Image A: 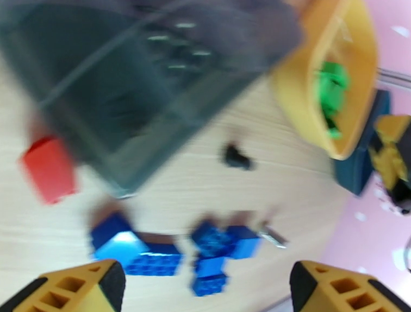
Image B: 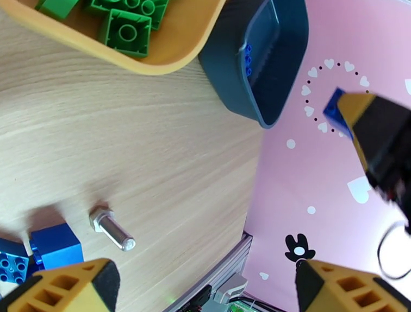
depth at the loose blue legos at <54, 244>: 0.136 metres
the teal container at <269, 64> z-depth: 0.351 metres
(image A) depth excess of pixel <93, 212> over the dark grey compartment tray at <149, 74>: 0.064 metres
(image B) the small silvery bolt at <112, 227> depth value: 0.179 metres
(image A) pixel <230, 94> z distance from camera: 0.145 metres
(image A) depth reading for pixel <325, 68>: 0.268 metres
